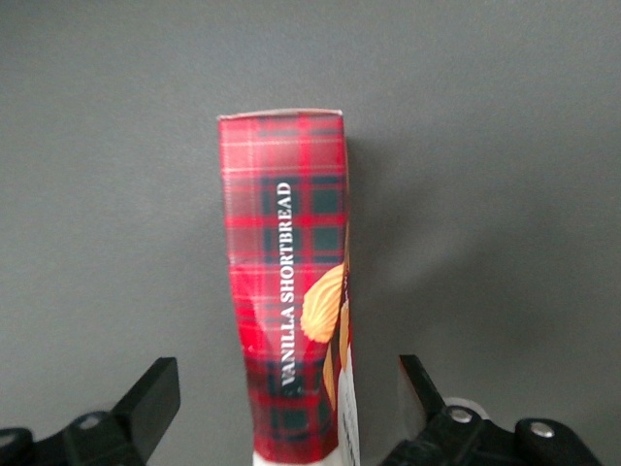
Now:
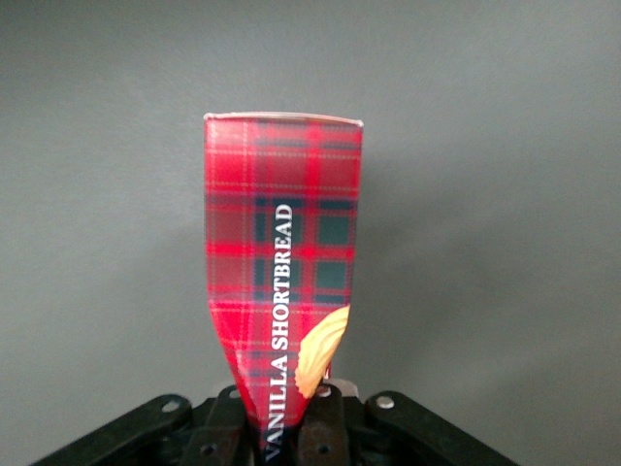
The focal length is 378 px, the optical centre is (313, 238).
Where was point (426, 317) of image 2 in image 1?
[483, 310]
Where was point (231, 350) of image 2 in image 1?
moved
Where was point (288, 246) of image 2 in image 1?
moved
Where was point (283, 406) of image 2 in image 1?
moved
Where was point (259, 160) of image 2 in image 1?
moved
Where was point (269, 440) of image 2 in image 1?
moved
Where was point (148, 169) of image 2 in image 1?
[89, 150]
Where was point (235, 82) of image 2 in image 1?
[181, 16]
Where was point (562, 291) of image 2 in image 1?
out of view
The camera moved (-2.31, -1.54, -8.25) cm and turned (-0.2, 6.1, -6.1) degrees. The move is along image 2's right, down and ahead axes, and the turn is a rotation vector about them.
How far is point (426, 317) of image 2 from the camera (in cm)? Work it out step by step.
In image 1: (483, 310)
Lens distortion: small
Corrected for the turn = (483, 310) rotated by (0.2, -6.1, 6.1) degrees = (429, 321)
Disparity in y = 321 − 317 = 4 px, too small to triangulate
Depth by eye ≈ 31.7 cm
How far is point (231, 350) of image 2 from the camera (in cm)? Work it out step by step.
In image 1: it moved, so can't triangulate
Depth by eye ≈ 9.5 cm
